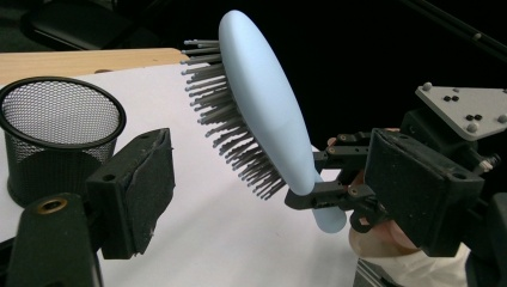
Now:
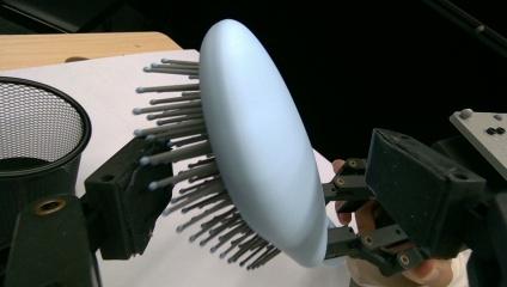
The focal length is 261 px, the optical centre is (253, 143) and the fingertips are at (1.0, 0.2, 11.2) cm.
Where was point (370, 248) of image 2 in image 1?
[355, 197]
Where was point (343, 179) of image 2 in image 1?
[334, 149]
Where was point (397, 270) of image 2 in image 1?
[379, 215]
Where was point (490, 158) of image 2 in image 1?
[450, 122]
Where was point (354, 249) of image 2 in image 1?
[342, 199]
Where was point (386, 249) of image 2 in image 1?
[369, 200]
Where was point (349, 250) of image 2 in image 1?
[338, 200]
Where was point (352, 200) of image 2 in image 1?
[344, 169]
